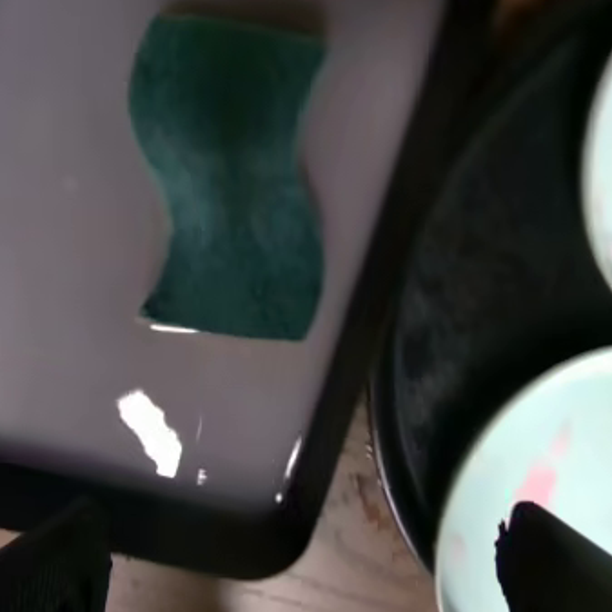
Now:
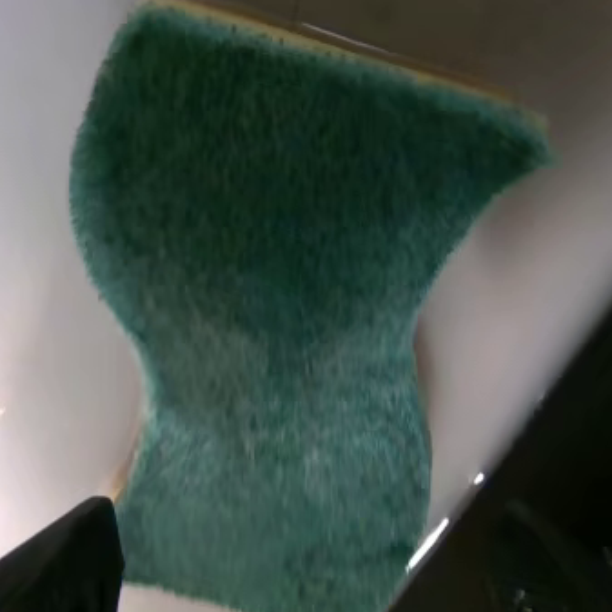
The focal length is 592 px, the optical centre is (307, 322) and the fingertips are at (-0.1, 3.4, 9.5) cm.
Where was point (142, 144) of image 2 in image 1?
[158, 72]
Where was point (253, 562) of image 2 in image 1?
[234, 294]
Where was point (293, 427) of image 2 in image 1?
[243, 201]
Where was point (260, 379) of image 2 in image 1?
[224, 176]
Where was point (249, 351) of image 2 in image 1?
[217, 161]
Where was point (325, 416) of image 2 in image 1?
[259, 197]
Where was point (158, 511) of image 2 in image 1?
[180, 274]
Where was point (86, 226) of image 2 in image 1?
[136, 111]
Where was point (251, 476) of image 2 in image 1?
[226, 236]
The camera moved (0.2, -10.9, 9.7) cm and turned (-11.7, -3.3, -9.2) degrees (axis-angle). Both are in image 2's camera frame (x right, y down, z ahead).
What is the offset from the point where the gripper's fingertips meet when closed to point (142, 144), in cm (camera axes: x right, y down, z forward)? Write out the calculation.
In image 1: (158, 72)
Lens distortion: small
Corrected for the turn = (158, 72) rotated by (11.7, 3.3, 9.2) degrees = (235, -103)
Shift in y = -103 - 144 = -247 px
Pixels from centre = -103 - 322 = -425 px
Depth = (focal length * move down - pixels from centre * move ahead) / shift = (592 * (-10.9) - (-425) * 9.7) / (-247) = (-6452.8 - (-4122.5)) / (-247) = -2330.3 / (-247) = 9.4 cm
Right of the camera = (x - centre x) * depth / focal length = (142 - 307) * 9.4 / 592 = -2.6 cm
Down from the camera = (y - centre y) * depth / focal length = (144 - 322) * 9.4 / 592 = -2.8 cm
From the fingertips = (right, down, depth) - fingertips = (-2.6, -2.8, 9.4) - (-0.1, 3.4, 9.5) = (-2.5, -6.2, -0.1) cm
If I closed now, would that point be between the fingertips? no
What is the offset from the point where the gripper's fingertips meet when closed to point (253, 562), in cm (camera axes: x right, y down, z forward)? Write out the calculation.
In image 1: (234, 294)
Lens distortion: small
Corrected for the turn = (234, 294) rotated by (11.7, 3.3, 9.2) degrees = (282, 162)
Shift in y = 162 - 562 = -400 px
Pixels from centre = 162 - 322 = -160 px
Depth = (focal length * move down - pixels from centre * move ahead) / shift = (592 * (-10.9) - (-160) * 9.7) / (-400) = (-6452.8 - (-1552)) / (-400) = -4900.8 / (-400) = 12.3 cm
Right of the camera = (x - centre x) * depth / focal length = (253 - 307) * 12.3 / 592 = -1.1 cm
Down from the camera = (y - centre y) * depth / focal length = (562 - 322) * 12.3 / 592 = 5.0 cm
From the fingertips = (right, down, depth) - fingertips = (-1.1, 5.0, 12.3) - (-0.1, 3.4, 9.5) = (-1.0, 1.6, 2.8) cm
If I closed now, would that point be between the fingertips? no
